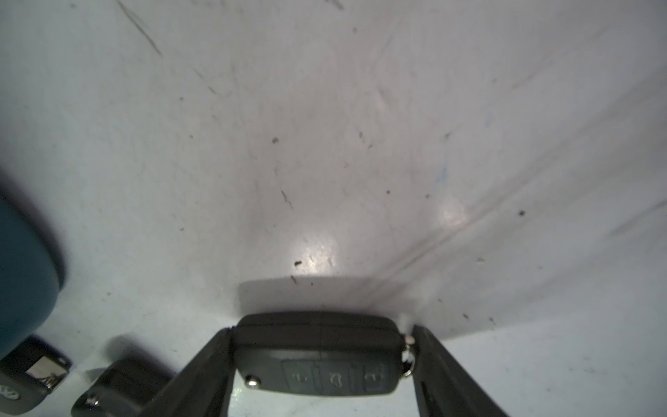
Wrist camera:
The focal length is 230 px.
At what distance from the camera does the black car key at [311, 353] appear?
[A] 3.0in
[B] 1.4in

[A] 3.0in

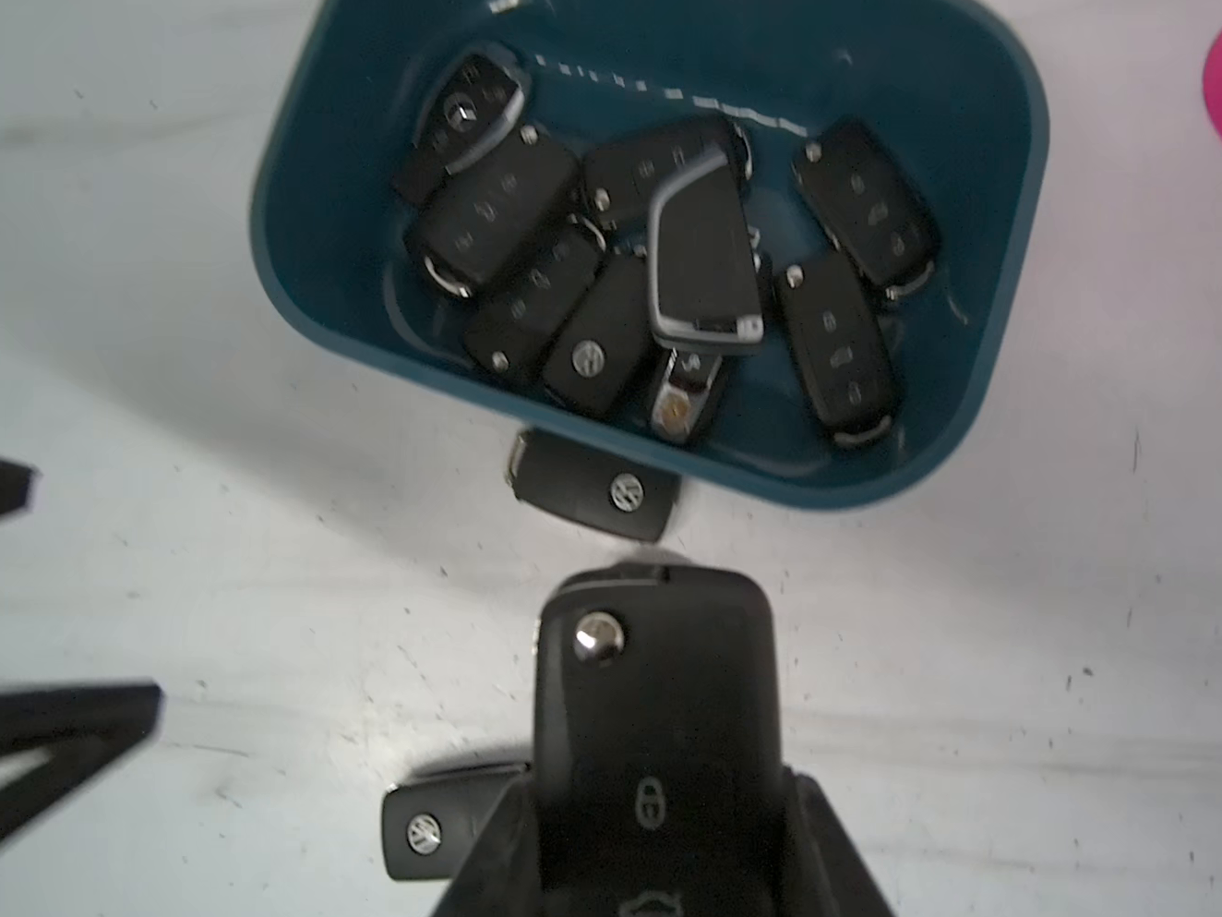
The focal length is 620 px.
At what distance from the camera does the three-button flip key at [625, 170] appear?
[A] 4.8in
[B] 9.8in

[B] 9.8in

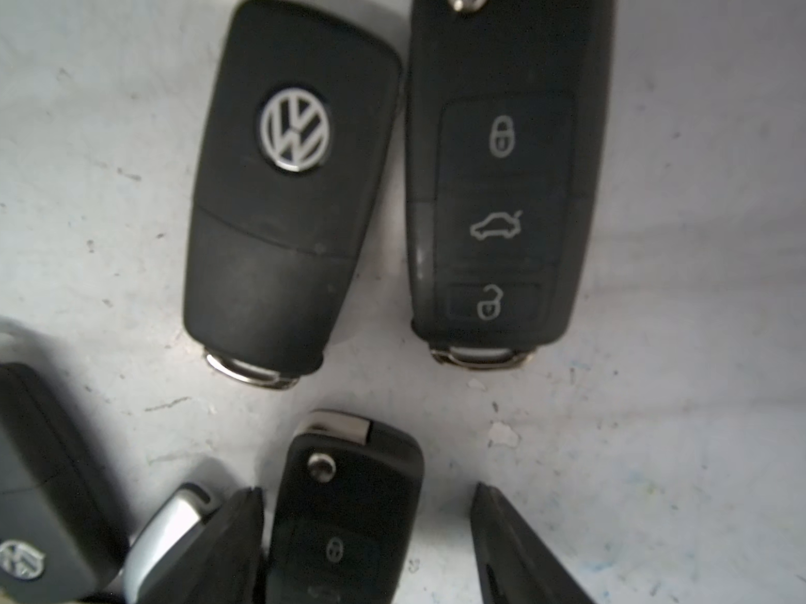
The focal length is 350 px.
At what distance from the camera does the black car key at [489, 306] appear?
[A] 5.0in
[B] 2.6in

[B] 2.6in

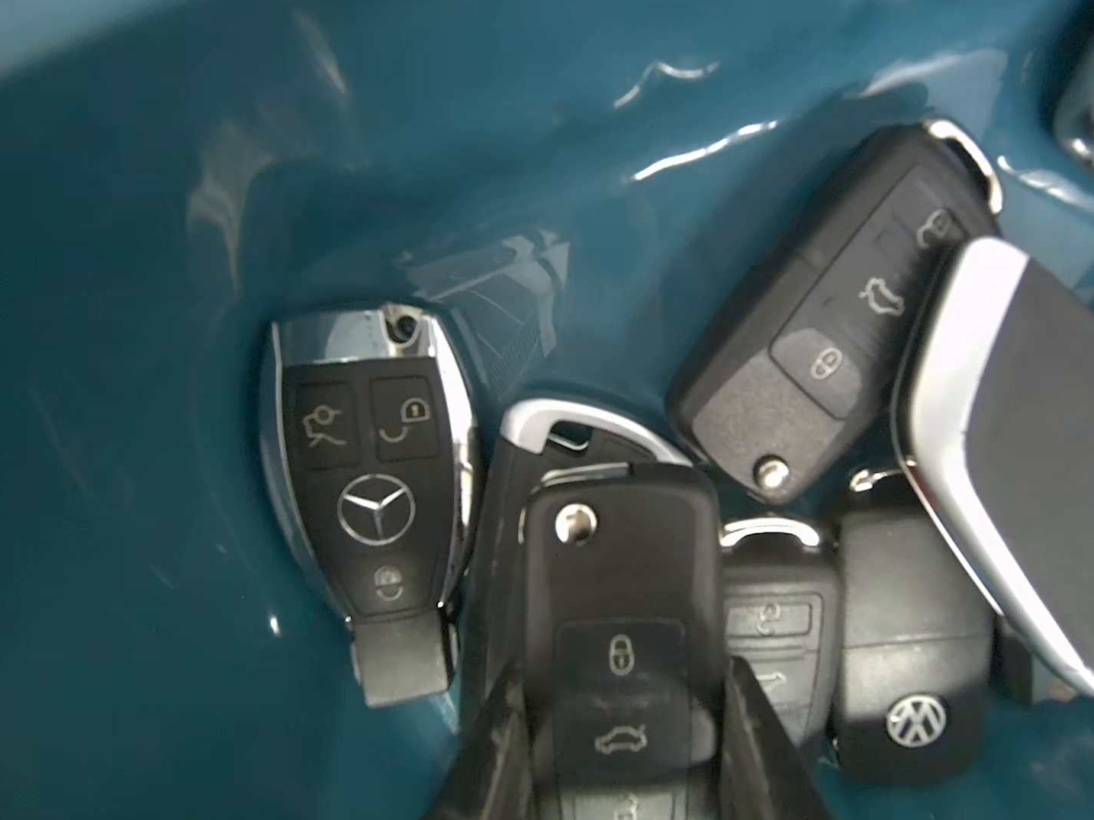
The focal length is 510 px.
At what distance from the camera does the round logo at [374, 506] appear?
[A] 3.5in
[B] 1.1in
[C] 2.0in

[A] 3.5in

